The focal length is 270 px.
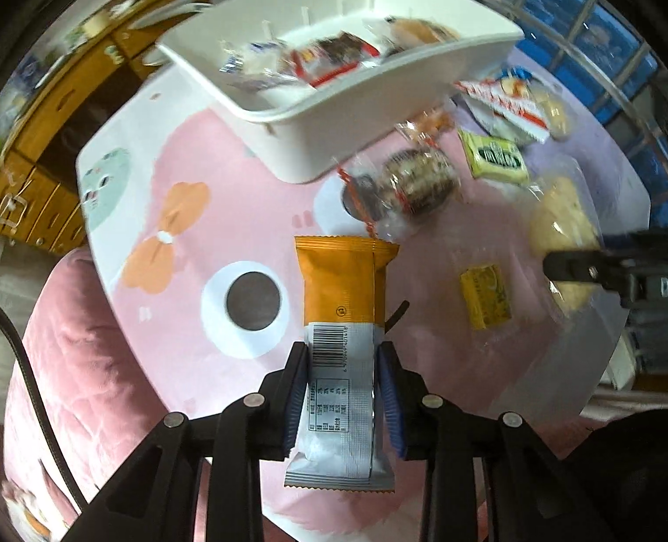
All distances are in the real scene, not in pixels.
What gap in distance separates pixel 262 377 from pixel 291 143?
147mm

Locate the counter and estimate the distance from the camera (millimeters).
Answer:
(174, 231), 192 millimeters

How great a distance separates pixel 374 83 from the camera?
0.413 ft

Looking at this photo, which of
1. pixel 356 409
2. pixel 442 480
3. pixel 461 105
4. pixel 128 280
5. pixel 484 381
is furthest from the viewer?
pixel 461 105

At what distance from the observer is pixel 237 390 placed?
0.164m

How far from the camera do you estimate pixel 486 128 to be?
0.193 metres

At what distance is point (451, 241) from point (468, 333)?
0.066 meters

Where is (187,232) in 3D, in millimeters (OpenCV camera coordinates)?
(-117, -32, 191)

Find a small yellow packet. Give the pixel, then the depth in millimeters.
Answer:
(485, 297), 154 millimeters

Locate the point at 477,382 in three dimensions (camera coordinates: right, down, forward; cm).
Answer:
(10.0, 7.7, 15.7)

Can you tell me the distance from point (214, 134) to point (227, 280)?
144mm

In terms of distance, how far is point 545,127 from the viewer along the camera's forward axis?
0.135 meters

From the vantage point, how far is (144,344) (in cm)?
17.3

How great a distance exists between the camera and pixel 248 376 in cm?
16.6

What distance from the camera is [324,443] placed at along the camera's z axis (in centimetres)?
9.5

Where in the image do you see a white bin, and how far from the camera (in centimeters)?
(341, 130), 15.4 centimeters

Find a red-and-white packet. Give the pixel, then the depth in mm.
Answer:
(332, 60), 206 mm

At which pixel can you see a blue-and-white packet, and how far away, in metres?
(248,60), 0.184 metres

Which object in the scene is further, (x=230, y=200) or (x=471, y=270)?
(x=230, y=200)

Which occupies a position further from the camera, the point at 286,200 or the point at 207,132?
the point at 207,132

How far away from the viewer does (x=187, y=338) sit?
0.568 ft

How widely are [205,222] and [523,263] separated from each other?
0.251 metres
